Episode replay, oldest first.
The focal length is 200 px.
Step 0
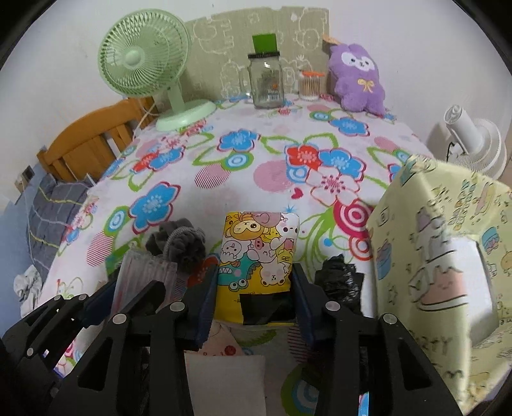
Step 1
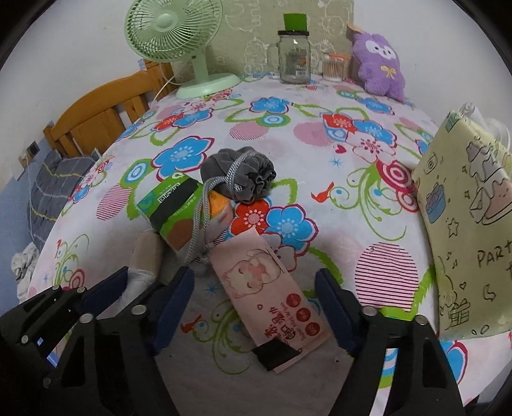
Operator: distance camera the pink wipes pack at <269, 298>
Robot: About 11.2 centimeters.
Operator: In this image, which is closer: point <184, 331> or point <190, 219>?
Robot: Point <184, 331>.
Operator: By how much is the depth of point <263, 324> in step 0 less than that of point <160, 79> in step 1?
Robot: 36.1 centimeters.
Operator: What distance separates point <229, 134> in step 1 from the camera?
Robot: About 24.8 centimeters.
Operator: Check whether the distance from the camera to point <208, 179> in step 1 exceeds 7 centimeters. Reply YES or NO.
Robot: YES.
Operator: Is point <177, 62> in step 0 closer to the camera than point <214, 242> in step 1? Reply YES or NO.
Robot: NO.
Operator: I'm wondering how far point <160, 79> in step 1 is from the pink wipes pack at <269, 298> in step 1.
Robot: About 67.7 centimeters.
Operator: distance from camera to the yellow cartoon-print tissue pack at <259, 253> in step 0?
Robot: About 11.6 centimeters.
